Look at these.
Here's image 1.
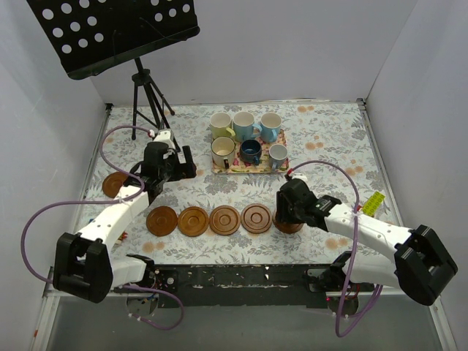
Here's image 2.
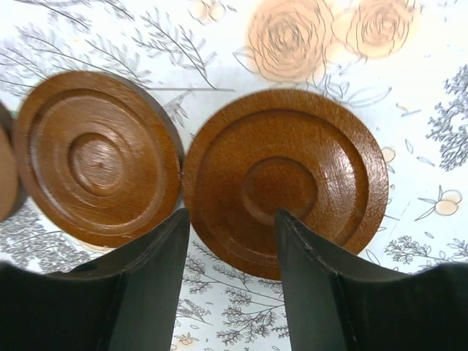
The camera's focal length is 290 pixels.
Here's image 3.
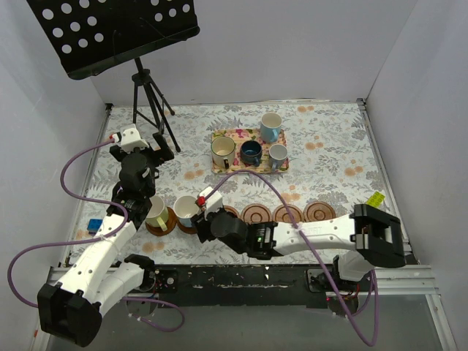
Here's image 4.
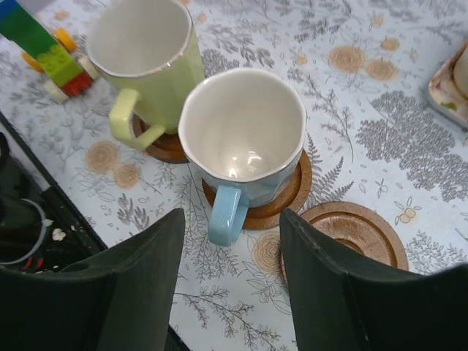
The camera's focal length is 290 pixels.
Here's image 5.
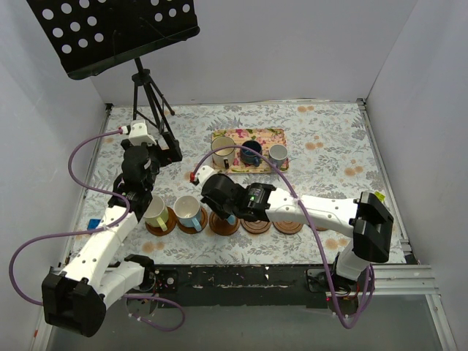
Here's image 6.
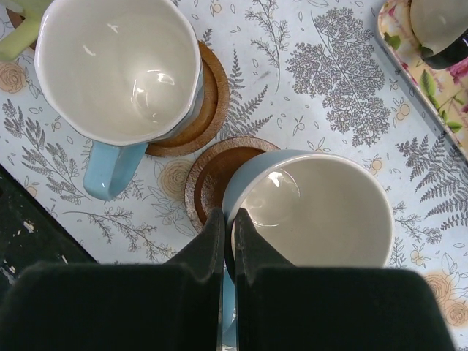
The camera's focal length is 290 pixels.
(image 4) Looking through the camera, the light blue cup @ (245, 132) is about 25.2 centimeters away.
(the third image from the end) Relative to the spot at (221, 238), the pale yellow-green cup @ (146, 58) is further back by 8.2 centimeters.
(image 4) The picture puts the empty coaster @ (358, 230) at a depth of 26.3 centimeters.
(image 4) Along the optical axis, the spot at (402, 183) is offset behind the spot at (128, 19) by 4.6 centimeters.
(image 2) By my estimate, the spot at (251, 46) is 14.4 centimeters from the camera.
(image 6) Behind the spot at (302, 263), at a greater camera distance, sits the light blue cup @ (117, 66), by 2.9 centimeters.
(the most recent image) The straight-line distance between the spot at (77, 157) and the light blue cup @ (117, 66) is 10.1 centimeters.
